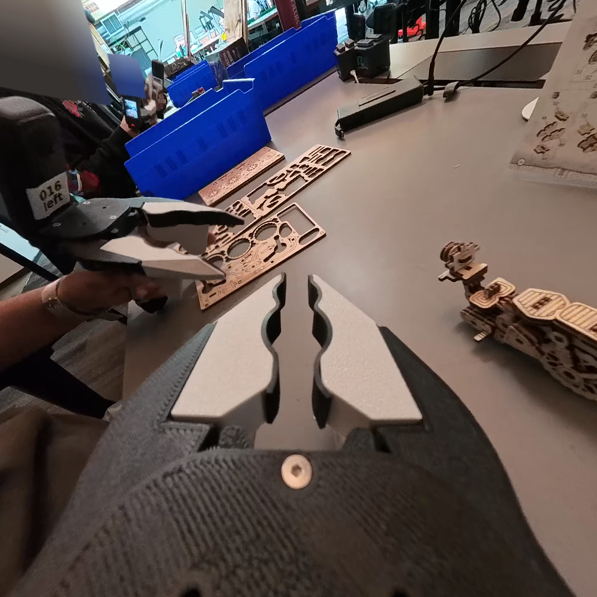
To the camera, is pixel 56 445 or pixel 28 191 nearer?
pixel 28 191

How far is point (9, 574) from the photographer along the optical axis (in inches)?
6.21

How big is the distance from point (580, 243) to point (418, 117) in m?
0.292

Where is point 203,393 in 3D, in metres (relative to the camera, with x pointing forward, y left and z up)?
(0.069, 0.026, -0.026)

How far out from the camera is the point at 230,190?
445 mm

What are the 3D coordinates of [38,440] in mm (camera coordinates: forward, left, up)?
(224, 233, -127)

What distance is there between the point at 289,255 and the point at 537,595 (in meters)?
0.266

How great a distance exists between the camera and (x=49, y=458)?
0.217 m

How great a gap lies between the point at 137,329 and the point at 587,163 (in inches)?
18.12

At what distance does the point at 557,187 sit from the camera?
209mm

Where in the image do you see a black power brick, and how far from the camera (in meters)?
(378, 106), 0.396 meters

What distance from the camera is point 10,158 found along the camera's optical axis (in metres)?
0.173

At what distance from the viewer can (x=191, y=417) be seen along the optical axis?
0.209ft

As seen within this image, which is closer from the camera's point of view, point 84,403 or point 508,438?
point 508,438

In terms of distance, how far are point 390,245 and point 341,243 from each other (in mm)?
51

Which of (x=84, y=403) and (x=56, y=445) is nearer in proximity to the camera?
(x=56, y=445)

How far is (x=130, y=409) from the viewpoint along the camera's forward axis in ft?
0.213

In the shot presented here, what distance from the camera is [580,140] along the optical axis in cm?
19.1
